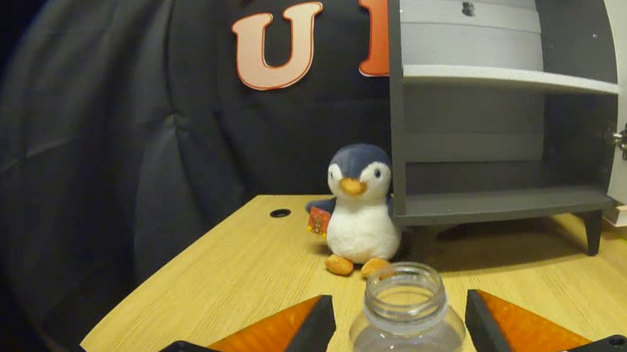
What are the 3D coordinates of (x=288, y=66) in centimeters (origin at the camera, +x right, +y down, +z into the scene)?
(-9.7, -37.4, 79.0)

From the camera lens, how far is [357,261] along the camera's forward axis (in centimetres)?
44.1

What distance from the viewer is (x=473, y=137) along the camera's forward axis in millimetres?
517

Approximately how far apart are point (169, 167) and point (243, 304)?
2.263 ft

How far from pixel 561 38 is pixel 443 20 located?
27.2 cm

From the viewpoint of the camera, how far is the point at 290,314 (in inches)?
5.08

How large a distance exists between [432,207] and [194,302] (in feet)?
1.363

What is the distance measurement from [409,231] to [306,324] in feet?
1.490

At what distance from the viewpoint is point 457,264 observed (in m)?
0.391

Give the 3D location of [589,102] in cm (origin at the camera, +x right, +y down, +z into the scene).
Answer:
(45.5, -15.3, 27.6)

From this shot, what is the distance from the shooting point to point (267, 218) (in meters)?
0.714

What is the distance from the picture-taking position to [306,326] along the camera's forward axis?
0.383 ft

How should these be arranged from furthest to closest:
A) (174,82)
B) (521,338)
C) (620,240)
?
1. (174,82)
2. (620,240)
3. (521,338)

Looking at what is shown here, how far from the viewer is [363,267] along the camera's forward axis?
424 mm

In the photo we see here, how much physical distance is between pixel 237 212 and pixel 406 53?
2.112 feet

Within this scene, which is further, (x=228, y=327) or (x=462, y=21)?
(x=462, y=21)

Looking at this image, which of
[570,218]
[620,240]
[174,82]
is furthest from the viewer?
[174,82]

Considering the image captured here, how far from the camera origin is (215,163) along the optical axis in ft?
3.240

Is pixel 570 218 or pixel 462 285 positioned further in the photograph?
pixel 570 218

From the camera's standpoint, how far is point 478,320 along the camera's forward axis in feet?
0.331

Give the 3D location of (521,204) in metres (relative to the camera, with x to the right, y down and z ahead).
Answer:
(0.279, 0.046, 0.296)

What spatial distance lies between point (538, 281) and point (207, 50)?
1179mm

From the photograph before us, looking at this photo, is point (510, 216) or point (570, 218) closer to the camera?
point (510, 216)
